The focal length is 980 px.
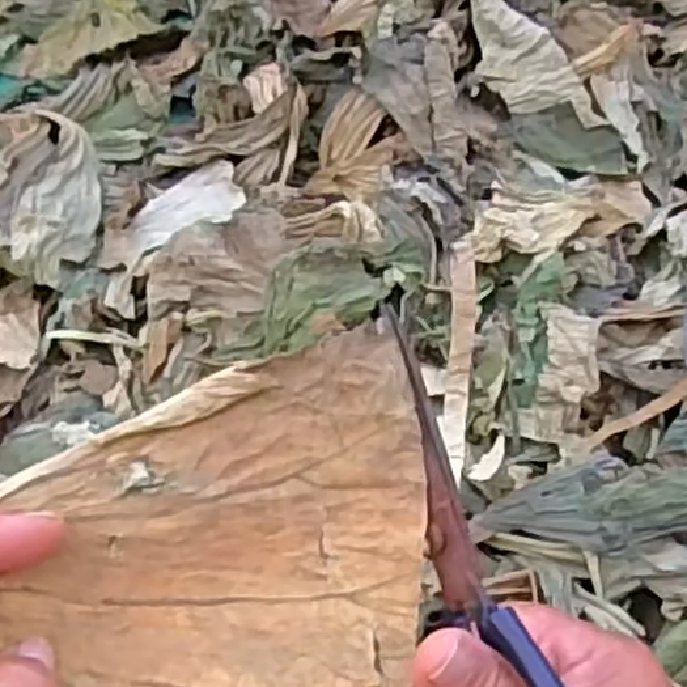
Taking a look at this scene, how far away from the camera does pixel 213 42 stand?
1.346 meters

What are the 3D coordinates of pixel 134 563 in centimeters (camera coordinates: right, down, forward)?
(-6.7, 7.1, 31.7)

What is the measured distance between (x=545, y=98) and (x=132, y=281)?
1.935 feet

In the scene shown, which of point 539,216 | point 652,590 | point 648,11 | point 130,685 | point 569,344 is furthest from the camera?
point 648,11

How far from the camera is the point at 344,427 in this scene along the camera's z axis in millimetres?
337

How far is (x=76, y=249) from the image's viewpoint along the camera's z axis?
3.703ft

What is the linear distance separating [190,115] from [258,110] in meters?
0.135

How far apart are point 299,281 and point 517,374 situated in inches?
9.00

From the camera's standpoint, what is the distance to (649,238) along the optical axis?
1048 mm

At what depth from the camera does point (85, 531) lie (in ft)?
1.018

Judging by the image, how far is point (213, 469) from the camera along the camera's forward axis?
0.325 metres

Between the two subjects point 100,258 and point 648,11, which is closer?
point 100,258

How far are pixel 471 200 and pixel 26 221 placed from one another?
18.85 inches

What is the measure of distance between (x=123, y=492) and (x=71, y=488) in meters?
0.016

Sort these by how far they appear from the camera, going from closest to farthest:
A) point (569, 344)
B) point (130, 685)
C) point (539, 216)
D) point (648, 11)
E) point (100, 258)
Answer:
point (130, 685)
point (569, 344)
point (539, 216)
point (100, 258)
point (648, 11)

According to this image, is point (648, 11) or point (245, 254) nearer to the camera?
point (245, 254)

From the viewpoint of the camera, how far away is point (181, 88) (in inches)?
51.90

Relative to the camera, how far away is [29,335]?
3.445 feet

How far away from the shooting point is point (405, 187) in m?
1.023

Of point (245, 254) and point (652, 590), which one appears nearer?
point (652, 590)

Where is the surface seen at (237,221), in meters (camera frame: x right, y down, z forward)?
(-0.110, -0.127, 1.031)

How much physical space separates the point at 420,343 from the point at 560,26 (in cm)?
66.2

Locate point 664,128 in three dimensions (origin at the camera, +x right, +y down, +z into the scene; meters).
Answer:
(0.405, -0.270, 1.220)
